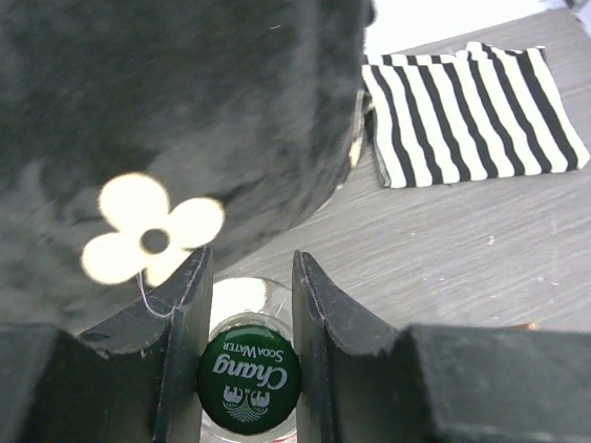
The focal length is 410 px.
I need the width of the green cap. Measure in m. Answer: 0.026 m
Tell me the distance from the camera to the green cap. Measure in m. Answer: 0.102 m
